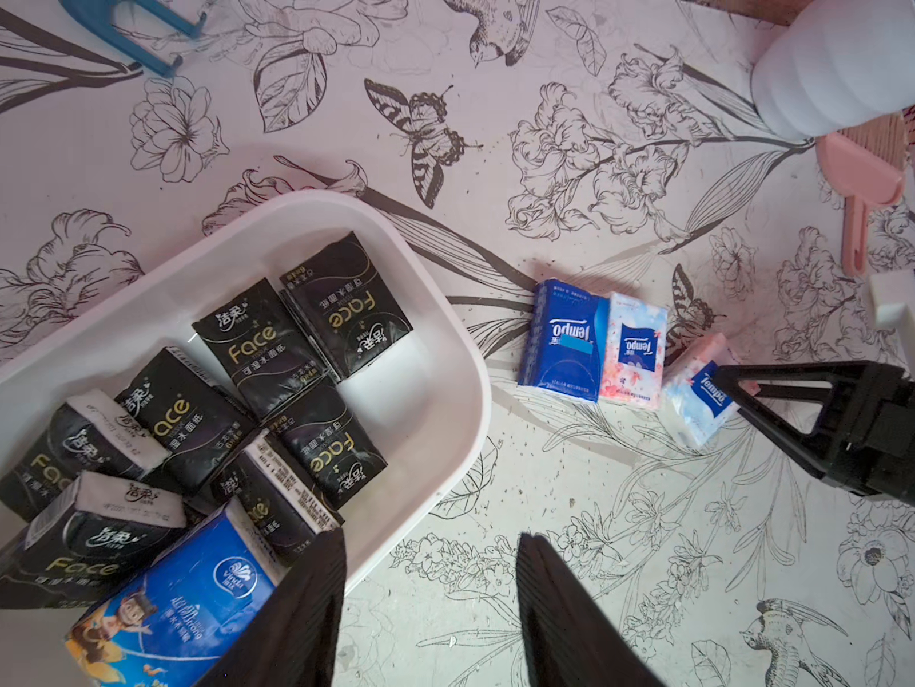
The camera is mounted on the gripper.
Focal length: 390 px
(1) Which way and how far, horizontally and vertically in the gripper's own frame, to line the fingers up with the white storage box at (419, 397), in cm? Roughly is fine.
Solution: You'd move 1 cm left and 6 cm down.
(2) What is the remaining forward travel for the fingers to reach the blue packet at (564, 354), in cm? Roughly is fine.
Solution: I'd say 16 cm.
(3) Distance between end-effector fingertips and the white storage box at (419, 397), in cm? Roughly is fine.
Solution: That's about 17 cm.
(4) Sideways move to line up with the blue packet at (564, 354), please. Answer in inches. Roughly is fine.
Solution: 3 in right.
